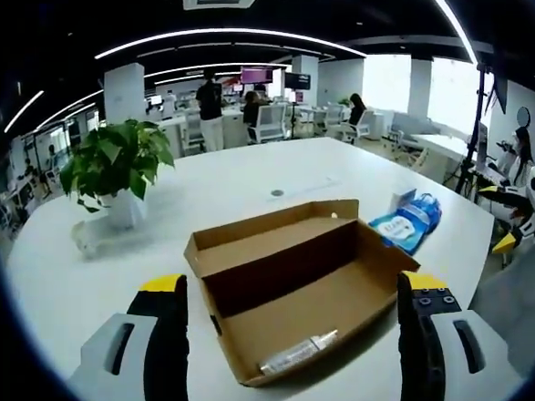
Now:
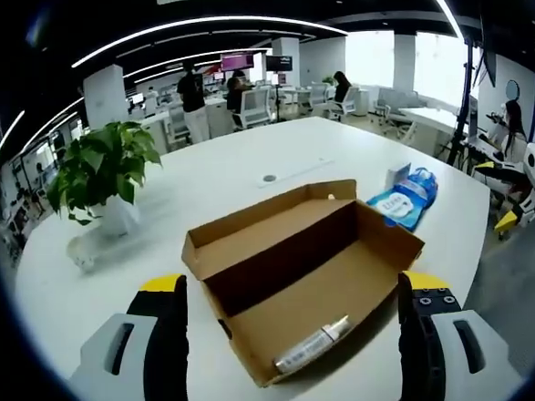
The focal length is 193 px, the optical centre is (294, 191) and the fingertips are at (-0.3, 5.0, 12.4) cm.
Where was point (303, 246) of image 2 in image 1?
[302, 258]
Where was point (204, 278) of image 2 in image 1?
[203, 276]
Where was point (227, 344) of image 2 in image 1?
[216, 340]
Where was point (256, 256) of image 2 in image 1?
[256, 262]
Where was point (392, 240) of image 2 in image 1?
[389, 261]
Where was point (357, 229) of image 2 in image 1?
[357, 247]
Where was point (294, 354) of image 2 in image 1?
[280, 361]
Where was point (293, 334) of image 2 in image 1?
[282, 341]
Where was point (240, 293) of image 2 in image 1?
[236, 296]
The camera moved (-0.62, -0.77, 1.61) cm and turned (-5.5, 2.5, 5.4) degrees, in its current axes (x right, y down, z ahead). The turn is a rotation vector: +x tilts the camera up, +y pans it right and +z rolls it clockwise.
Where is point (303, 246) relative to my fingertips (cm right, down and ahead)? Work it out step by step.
Same point in image 1: (302, 258)
Lens distortion: small
Without the rotation = (302, 258) rotated by (5.5, -2.5, -5.4) degrees = (299, 237)
Shift in y = 237 - 246 = -9 px, too small to triangulate
Depth by eye ~ 29.5 cm
Right of the camera ~ 1.5 cm
Down from the camera ~ 8.6 cm
From the fingertips = (right, down, depth) - fingertips = (1.5, 8.6, 29.5) - (-0.3, 5.0, 12.4) = (1.8, 3.6, 17.1) cm
Between the fingers? no
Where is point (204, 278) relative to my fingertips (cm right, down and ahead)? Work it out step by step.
Same point in image 1: (203, 276)
Lens distortion: too large to triangulate
Depth by eye ~ 20.9 cm
Right of the camera ~ -11.4 cm
Down from the camera ~ 11.1 cm
From the fingertips = (right, down, depth) - fingertips = (-11.4, 11.1, 20.9) - (-0.3, 5.0, 12.4) = (-11.1, 6.1, 8.5) cm
Between the fingers? no
